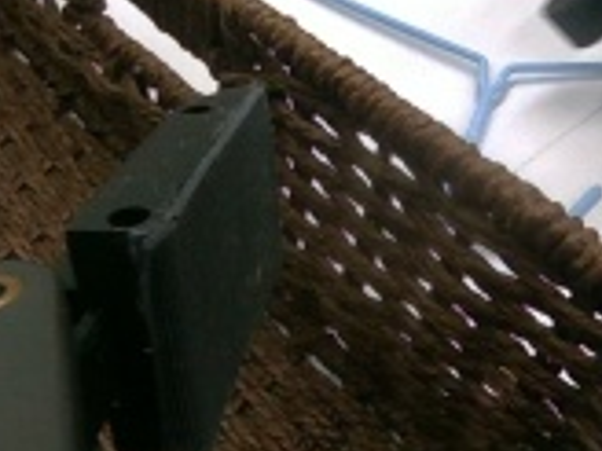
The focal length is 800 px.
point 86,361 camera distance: 3.2 inches
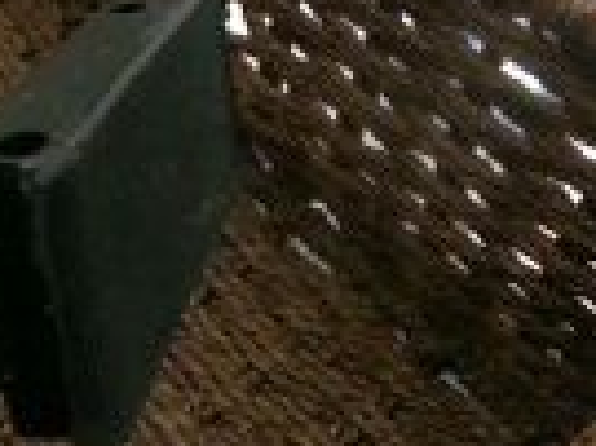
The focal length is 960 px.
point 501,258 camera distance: 7.3 inches
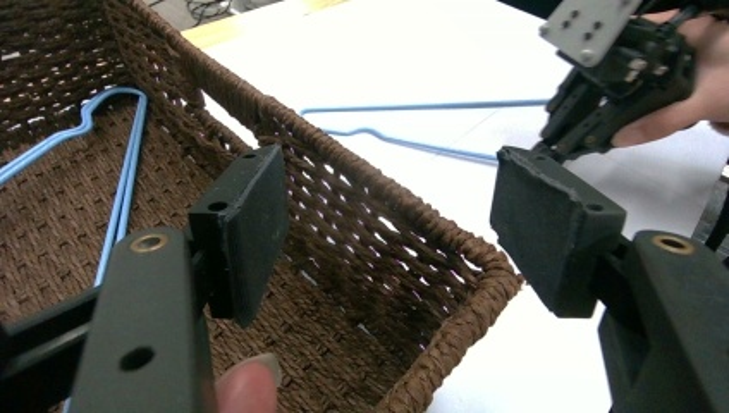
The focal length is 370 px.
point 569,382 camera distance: 8.7 inches
